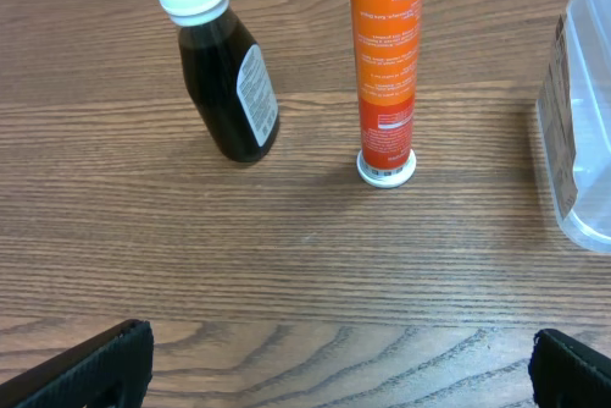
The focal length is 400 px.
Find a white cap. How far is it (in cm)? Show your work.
Location: (190, 1)
Edge pixels: (161, 3), (227, 3)
Apparent size = 227 − 161 = 66 px
Actual size ≈ 2.8 cm
Distance from the camera = focal length × actual size ÷ apparent size = 400 × 2.8 ÷ 66 = 17.0 cm
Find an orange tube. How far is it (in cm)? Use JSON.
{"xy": [385, 1], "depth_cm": 13.7}
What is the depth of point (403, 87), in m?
0.172
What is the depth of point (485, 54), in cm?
28.1
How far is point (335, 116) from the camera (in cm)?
26.3
